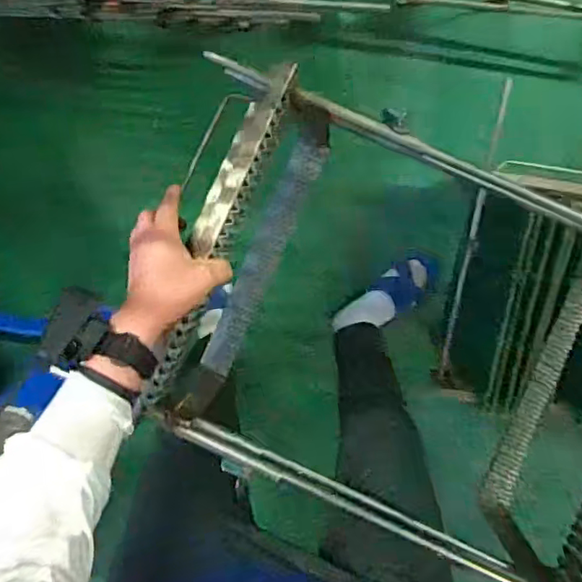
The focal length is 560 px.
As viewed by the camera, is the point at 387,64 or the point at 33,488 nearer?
the point at 33,488

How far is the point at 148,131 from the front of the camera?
1128 millimetres

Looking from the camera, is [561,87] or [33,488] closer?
[33,488]

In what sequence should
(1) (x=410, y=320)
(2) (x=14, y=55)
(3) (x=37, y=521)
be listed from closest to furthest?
1. (3) (x=37, y=521)
2. (2) (x=14, y=55)
3. (1) (x=410, y=320)

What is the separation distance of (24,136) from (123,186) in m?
0.224

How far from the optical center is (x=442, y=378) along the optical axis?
3.778ft

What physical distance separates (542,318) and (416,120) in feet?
1.588

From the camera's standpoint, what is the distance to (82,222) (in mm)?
1206

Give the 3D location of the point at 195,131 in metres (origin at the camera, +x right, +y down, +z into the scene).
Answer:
(-0.196, -0.331, 1.131)

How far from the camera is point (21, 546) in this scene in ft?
1.287

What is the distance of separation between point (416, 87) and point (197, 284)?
80.7 centimetres

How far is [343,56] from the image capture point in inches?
43.88

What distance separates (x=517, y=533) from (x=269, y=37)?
3.054ft

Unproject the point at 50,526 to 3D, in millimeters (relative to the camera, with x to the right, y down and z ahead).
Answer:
(-163, 157, 409)

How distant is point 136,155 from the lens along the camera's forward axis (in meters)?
1.148

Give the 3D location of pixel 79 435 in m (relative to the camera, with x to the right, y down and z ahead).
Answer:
(-0.161, 0.107, 0.450)

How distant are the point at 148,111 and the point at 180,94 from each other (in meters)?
0.076

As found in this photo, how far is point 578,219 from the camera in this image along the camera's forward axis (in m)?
0.585

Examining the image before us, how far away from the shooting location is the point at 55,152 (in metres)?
1.160

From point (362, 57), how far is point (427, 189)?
1.032 ft

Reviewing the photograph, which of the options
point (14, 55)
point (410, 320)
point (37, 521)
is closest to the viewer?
point (37, 521)

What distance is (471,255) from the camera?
1.048 metres

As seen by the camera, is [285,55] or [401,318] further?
[401,318]
